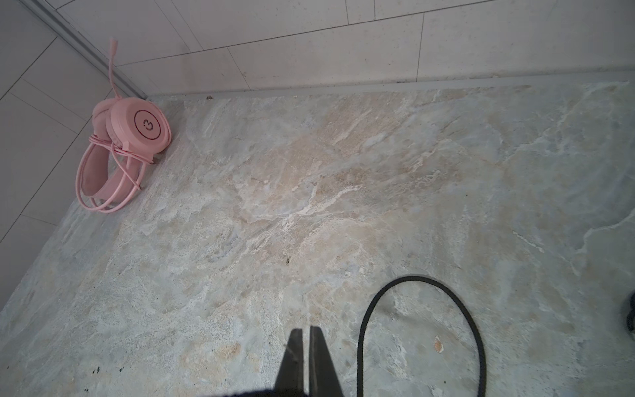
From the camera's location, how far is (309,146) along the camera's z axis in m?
0.350

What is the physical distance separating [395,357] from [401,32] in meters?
0.376

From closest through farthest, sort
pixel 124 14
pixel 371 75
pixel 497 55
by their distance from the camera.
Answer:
pixel 497 55, pixel 371 75, pixel 124 14

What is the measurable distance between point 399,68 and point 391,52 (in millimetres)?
27

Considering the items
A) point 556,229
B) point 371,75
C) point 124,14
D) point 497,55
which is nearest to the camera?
point 556,229

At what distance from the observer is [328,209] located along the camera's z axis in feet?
0.977

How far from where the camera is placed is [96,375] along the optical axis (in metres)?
0.323

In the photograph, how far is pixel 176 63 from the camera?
50.1cm

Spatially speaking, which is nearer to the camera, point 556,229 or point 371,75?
point 556,229

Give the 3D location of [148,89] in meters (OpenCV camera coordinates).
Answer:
(-0.439, -0.325, 0.624)

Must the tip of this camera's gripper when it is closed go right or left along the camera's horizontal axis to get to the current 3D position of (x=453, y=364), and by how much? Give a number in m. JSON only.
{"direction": "right", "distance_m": 0.134}

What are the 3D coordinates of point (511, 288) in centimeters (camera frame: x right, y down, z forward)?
(19.0, 6.5, 20.5)

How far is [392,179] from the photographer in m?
0.284

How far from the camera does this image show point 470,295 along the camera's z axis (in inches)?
8.40

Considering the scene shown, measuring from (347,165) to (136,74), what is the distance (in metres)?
0.635

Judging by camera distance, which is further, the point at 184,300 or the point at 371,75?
the point at 371,75

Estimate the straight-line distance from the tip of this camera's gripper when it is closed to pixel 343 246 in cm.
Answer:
18.4

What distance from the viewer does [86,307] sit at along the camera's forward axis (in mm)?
382

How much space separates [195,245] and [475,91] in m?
0.447

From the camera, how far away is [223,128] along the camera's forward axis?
0.442 meters

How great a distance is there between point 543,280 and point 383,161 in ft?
0.622

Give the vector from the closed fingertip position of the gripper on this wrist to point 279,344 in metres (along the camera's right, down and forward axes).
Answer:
(-0.029, 0.089, 0.160)

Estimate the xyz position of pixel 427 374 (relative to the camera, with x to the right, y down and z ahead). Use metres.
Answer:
(0.111, 0.137, 0.202)

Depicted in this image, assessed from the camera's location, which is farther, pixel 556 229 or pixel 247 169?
pixel 247 169

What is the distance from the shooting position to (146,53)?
0.504m

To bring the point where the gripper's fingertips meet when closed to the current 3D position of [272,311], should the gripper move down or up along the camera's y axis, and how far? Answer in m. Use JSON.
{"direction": "down", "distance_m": 0.060}

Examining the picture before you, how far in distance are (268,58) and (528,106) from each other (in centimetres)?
39.5
